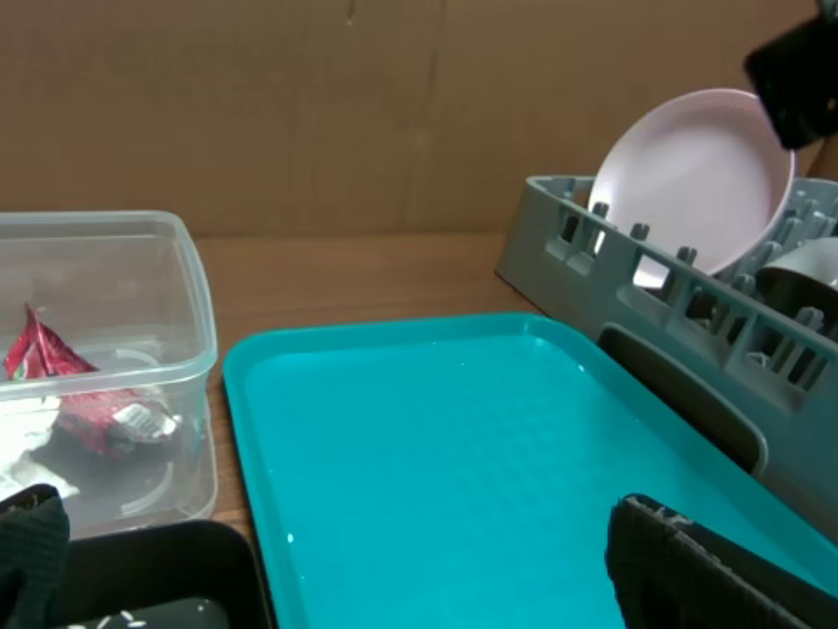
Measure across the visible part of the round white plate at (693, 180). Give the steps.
Physical size: about 16.1 cm
Edge pixels: (628, 133), (781, 209)
Size in the image = sqrt((781 - 628)^2 + (209 - 133)^2) = 171 px
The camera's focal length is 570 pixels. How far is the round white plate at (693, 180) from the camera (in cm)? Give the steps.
Distance = focal length * physical size / size in the image = 570 * 16.1 / 171 = 53.7 cm
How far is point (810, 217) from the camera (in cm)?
69.0
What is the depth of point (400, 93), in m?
0.594
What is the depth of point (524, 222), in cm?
57.4
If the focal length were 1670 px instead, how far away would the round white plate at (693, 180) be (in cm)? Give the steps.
Distance = focal length * physical size / size in the image = 1670 * 16.1 / 171 = 157.2 cm
